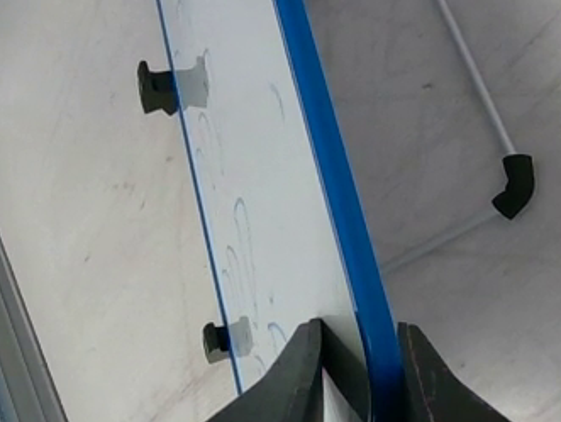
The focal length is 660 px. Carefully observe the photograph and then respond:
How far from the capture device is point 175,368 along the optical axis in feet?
1.240

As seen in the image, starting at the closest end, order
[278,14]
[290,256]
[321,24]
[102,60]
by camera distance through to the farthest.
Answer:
[278,14] → [290,256] → [321,24] → [102,60]

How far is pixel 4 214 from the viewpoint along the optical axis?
524 millimetres

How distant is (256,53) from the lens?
0.518 feet

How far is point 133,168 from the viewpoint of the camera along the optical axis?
1.385 feet

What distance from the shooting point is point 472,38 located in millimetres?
273

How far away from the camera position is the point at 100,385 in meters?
0.424

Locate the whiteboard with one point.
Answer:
(233, 102)

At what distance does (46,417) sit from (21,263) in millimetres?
113

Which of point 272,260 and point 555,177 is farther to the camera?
point 555,177

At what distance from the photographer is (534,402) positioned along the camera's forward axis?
23.8 centimetres

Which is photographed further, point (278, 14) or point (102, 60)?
point (102, 60)

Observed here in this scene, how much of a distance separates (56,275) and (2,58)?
0.620ft

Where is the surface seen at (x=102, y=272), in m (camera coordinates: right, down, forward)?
(-0.111, 0.039, 0.433)

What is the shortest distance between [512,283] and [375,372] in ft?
0.520

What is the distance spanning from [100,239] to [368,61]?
0.720 feet

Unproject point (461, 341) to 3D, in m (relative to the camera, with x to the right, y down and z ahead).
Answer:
(0.074, 0.054, 0.262)

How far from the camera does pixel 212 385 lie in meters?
0.356
